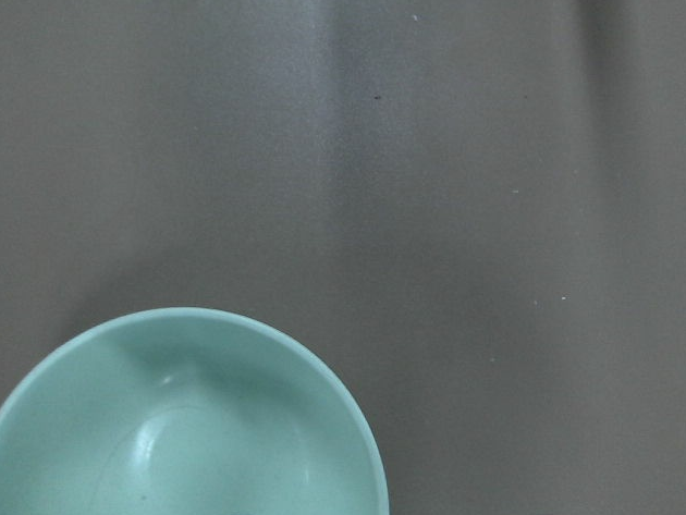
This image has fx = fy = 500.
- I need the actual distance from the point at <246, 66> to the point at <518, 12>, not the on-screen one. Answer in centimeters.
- 13.3 cm.
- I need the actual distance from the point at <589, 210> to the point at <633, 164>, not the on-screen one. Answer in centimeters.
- 3.1 cm.
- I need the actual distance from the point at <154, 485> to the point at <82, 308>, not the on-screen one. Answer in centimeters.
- 8.2 cm.
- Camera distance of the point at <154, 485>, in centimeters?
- 20.8 cm.
